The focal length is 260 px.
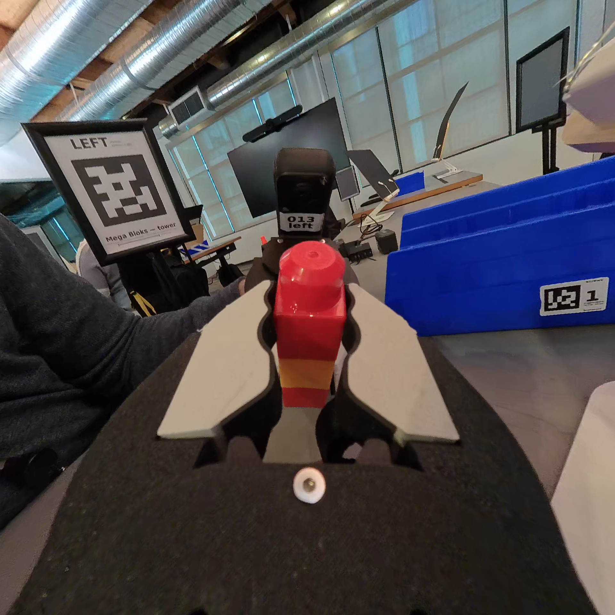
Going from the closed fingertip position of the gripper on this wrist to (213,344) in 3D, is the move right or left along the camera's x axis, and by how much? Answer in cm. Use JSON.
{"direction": "left", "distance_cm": 3.3}

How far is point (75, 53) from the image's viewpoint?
8.061ft

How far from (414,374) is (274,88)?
568.9 centimetres

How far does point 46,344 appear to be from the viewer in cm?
30.5

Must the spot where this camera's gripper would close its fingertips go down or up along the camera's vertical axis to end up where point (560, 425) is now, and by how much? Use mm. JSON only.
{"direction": "down", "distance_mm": 83}

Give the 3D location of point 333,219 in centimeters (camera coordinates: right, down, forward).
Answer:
(21.5, -71.1, 209.5)

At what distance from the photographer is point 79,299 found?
0.331 m

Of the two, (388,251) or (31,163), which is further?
(31,163)

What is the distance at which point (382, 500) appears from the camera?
47 millimetres

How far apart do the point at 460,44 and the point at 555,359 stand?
5300 mm

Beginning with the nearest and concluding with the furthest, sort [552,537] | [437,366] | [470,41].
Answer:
[552,537] < [437,366] < [470,41]

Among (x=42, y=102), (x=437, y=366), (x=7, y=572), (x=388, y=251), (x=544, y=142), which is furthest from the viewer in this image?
(x=42, y=102)

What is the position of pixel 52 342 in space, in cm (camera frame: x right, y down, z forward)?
(-30.4, 4.2, 30.7)

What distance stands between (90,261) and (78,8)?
8.152ft

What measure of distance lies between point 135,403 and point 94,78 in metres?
5.367

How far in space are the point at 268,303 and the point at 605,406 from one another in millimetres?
213

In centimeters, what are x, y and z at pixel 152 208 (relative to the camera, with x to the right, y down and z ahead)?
(-42.0, -26.7, 69.8)

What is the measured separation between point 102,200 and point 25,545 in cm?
67.8

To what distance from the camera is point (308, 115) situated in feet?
10.529

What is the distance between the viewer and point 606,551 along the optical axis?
0.352 ft

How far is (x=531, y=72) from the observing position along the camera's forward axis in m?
1.196

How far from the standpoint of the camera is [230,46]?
3.839 m

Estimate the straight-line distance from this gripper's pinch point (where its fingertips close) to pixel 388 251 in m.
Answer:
0.700

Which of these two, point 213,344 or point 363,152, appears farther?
point 363,152

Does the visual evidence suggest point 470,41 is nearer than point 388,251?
No

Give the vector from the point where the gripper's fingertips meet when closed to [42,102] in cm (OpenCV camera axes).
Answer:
(-299.1, -229.4, 276.4)

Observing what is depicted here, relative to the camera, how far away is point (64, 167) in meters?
0.581
